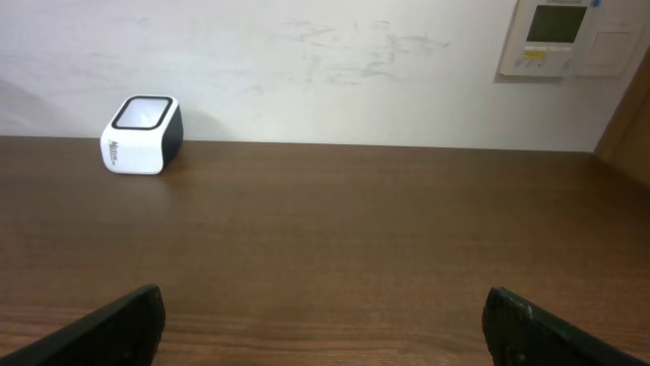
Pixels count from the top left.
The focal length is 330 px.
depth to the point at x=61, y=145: 57.9 centimetres.
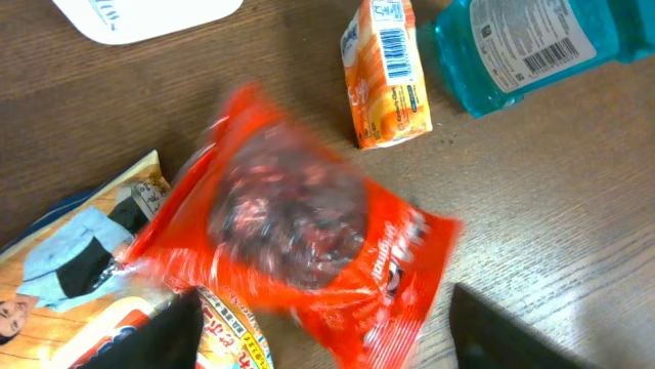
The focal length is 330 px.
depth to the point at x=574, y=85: 26.2 centimetres.
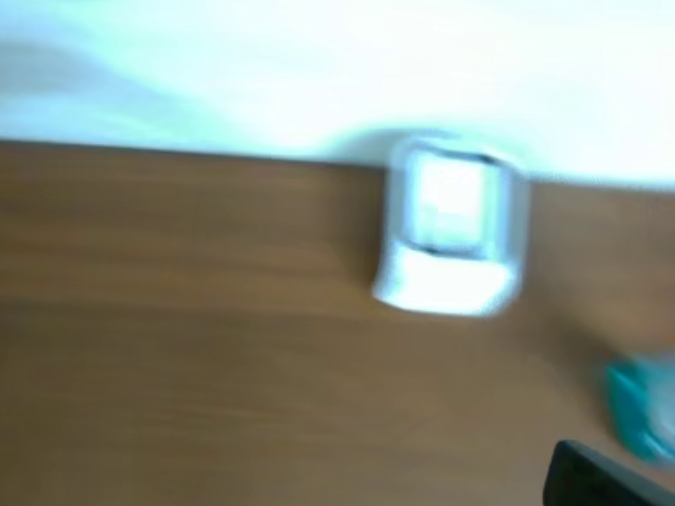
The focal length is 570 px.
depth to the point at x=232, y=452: 42.6 centimetres.
